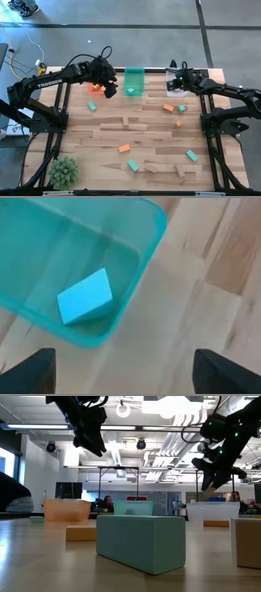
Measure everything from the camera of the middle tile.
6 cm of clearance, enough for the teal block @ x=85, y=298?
Yes.
